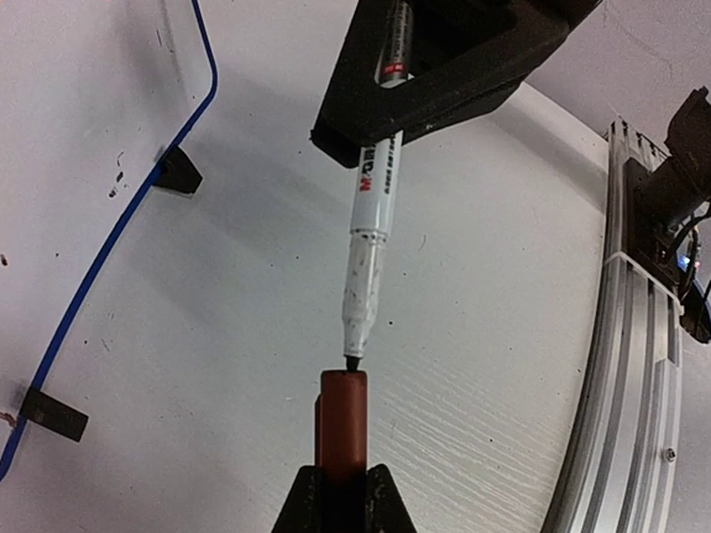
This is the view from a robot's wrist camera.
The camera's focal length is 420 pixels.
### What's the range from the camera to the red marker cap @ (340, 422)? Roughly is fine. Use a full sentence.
The depth of the red marker cap @ (340, 422) is 94 mm.

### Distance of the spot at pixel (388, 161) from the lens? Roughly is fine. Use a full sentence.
The spot at pixel (388, 161) has a depth from the camera of 100 mm.

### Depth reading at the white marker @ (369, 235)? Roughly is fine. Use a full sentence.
The camera is separated from the white marker @ (369, 235) by 98 mm.

